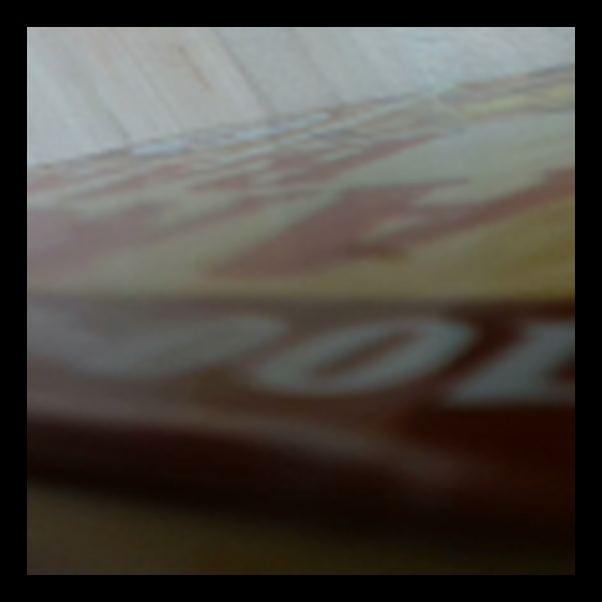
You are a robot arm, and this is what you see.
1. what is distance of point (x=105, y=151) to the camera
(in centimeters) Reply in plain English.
The depth is 20.1 centimeters.
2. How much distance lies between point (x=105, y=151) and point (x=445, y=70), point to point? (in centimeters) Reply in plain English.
I'd say 9.2 centimeters.
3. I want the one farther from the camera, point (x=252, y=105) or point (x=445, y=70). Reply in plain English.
Point (x=252, y=105), it's more distant.
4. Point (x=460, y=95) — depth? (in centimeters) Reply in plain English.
Close to 12.6 centimeters.
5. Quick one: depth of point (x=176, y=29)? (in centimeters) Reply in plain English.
The camera is 17.7 centimeters from point (x=176, y=29).
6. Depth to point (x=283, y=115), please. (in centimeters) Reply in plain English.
Looks like 16.8 centimeters.
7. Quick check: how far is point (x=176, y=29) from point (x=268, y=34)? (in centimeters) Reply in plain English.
The distance is about 2.5 centimeters.
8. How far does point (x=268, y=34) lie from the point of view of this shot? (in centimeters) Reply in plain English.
Roughly 16.3 centimeters from the viewpoint.
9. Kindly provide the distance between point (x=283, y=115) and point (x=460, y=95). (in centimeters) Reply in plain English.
Approximately 5.1 centimeters.
